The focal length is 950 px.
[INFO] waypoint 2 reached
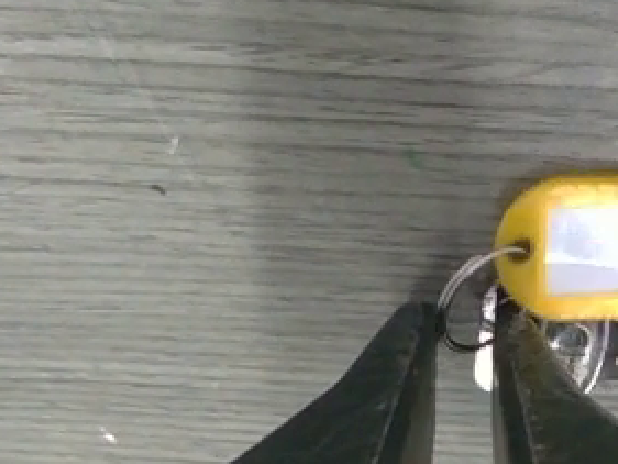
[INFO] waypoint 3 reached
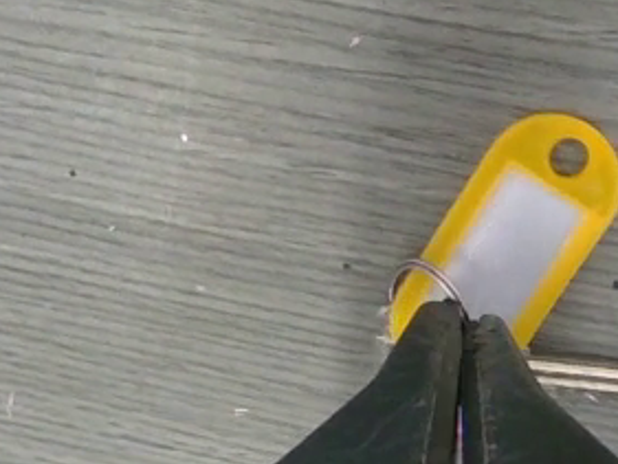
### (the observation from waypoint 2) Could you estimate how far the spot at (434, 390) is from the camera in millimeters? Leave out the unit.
151

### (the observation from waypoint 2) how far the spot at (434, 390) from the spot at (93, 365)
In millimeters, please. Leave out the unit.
55

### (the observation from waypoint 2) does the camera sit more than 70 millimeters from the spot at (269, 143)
Yes

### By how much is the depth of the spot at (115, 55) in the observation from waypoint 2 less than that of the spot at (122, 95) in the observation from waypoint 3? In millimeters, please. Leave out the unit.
25

